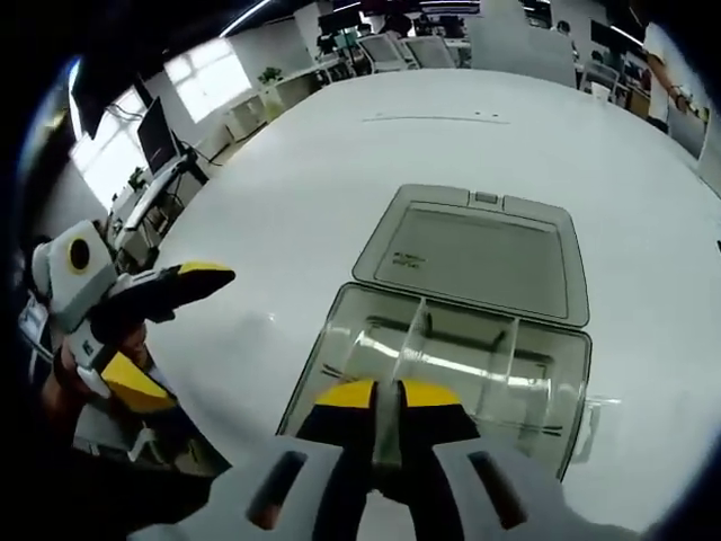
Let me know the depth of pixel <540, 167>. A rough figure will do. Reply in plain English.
I'd say 24 cm.
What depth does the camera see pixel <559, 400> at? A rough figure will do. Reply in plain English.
The camera is 11 cm from pixel <559, 400>.
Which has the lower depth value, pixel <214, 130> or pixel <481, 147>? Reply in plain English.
Looks like pixel <481, 147>.
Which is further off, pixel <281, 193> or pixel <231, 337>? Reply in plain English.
Pixel <281, 193> is further away.
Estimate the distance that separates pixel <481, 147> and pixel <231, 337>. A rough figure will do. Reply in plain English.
Around 40 cm.
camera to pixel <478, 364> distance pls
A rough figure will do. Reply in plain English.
I'd say 15 cm.
